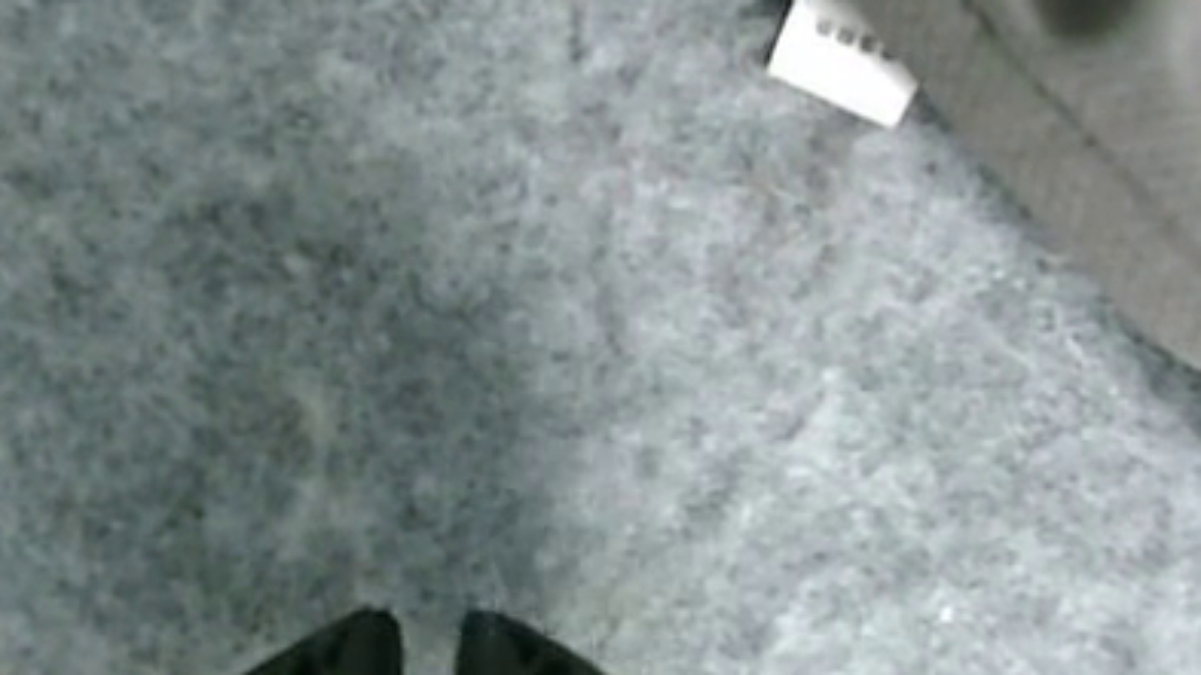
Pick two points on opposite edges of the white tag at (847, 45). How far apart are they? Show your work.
Real size ≈ 1.4 cm
Edges: (785, 17), (912, 76)
Size in the image = √((912 - 785)² + (76 - 17)²) = 140 px
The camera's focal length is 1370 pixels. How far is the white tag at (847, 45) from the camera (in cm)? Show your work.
Distance from the camera = focal length × real size / size in the image = 1370 × 1.4 / 140 = 13.7 cm
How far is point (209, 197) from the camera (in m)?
0.130
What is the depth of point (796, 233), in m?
0.136
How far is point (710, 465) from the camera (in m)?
0.134
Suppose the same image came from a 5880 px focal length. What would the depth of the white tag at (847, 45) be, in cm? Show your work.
Distance from the camera = focal length × real size / size in the image = 5880 × 1.4 / 140 = 58.8 cm
